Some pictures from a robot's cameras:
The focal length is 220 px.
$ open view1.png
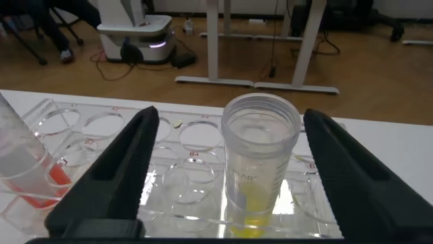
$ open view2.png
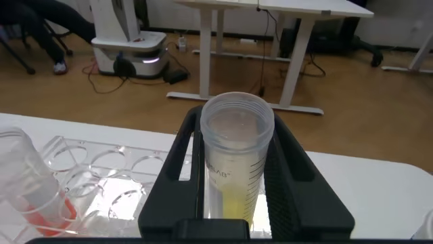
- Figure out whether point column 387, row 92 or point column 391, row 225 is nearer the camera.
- Point column 391, row 225 is closest.
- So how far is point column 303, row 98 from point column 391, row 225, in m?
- They're about 1.70 metres apart.
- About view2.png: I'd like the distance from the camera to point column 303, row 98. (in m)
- The camera is 1.80 metres from point column 303, row 98.
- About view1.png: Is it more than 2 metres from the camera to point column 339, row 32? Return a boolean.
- True
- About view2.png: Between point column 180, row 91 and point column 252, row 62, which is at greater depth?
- That would be point column 252, row 62.
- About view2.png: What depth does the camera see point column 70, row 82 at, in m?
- 1.84 metres or so.
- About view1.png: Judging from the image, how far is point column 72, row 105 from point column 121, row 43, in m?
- I'd say 1.88 metres.
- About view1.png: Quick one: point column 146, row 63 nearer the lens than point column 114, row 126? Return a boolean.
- False
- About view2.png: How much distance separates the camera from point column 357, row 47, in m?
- 2.48 metres or so.
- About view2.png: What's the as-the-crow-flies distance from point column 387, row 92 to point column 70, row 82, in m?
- Looks like 2.78 metres.
